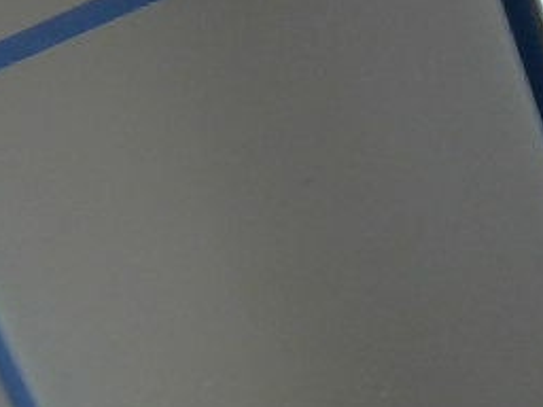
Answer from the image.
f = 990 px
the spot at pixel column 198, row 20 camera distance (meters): 0.380
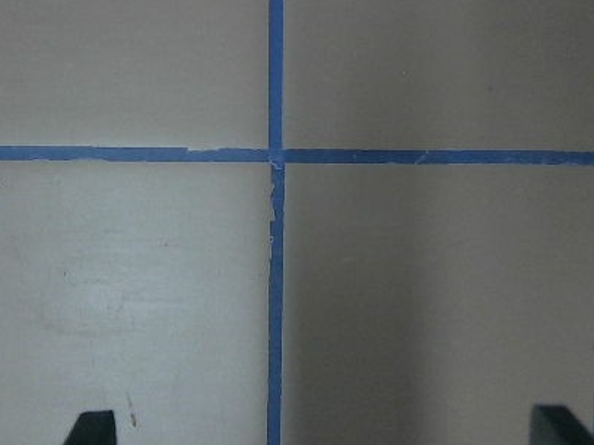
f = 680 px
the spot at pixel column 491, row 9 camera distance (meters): 0.473
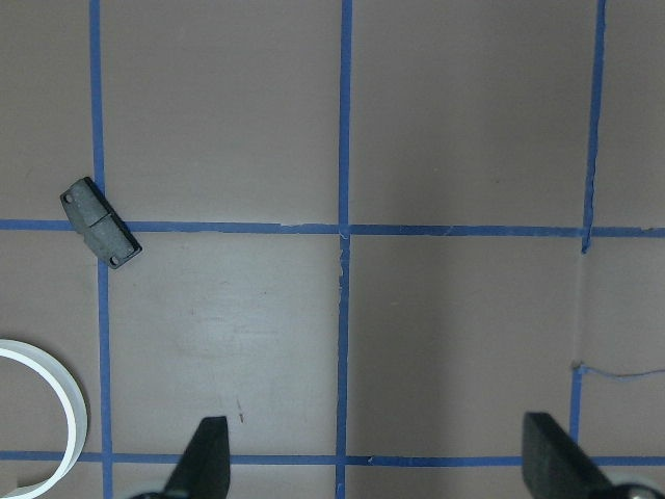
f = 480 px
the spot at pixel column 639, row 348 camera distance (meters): 0.492
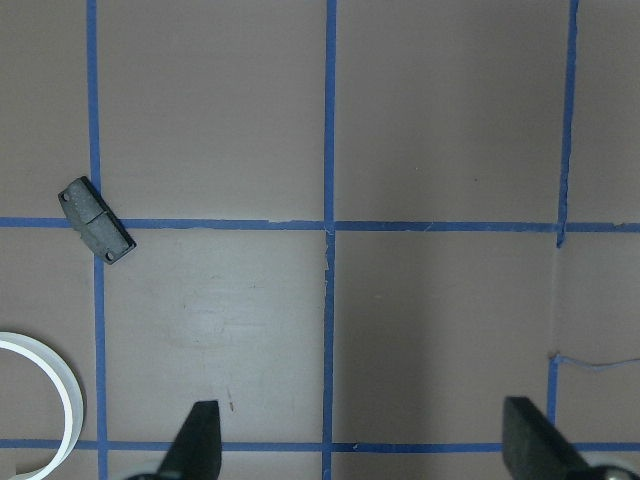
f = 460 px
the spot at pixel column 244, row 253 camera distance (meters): 0.484
